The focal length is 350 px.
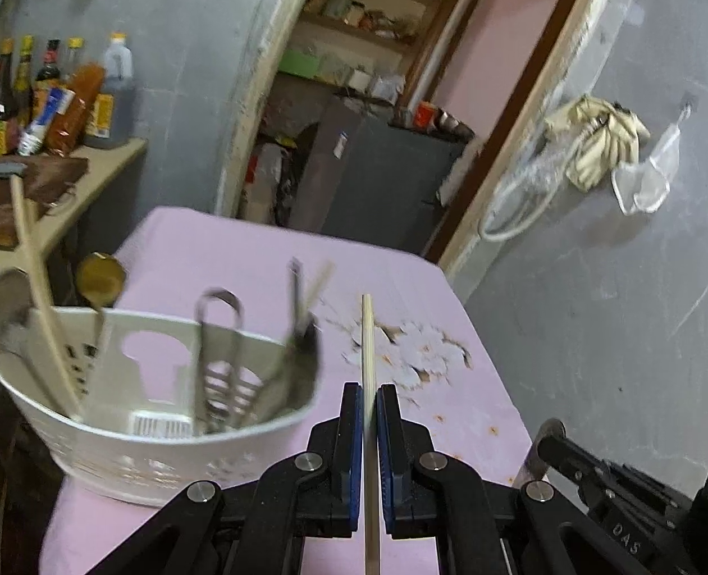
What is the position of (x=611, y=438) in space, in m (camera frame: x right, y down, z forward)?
(0.587, 0.337, 0.570)

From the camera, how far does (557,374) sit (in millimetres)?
767

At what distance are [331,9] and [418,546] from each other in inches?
85.17

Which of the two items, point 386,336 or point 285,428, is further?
point 386,336

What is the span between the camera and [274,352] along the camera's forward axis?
0.192 m

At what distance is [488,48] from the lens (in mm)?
1251

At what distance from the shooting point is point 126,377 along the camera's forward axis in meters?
0.192

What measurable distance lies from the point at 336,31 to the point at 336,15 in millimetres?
125

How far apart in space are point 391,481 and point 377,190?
1275 millimetres

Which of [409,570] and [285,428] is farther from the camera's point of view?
[409,570]

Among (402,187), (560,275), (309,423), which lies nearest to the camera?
(309,423)

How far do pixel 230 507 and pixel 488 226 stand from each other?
1063mm

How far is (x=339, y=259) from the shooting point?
0.519m

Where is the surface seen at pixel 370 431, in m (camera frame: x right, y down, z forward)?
(0.005, 0.047, 0.106)

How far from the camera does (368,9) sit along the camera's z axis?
59.76 inches

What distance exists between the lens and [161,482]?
156 mm

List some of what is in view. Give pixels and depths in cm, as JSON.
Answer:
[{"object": "white perforated utensil holder", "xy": [160, 419], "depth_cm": 22.7}, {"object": "single wooden chopstick", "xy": [368, 340], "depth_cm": 13.5}]

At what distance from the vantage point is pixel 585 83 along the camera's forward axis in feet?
2.352
